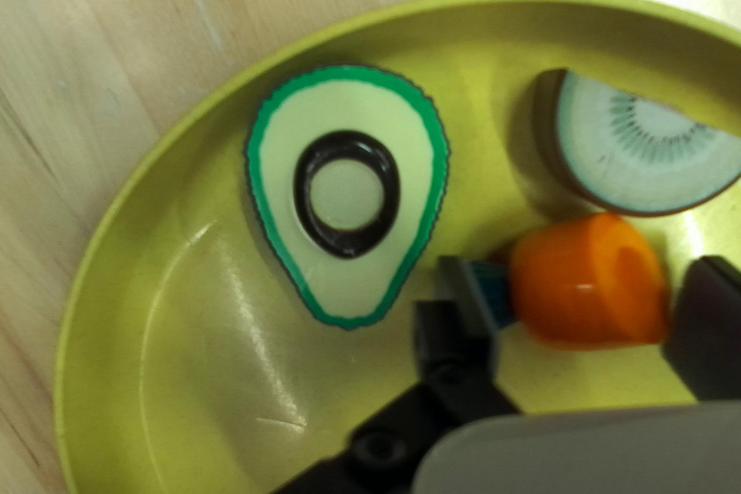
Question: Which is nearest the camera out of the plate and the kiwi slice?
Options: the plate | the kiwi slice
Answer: the kiwi slice

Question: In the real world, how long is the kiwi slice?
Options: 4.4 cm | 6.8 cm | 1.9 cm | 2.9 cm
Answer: 4.4 cm

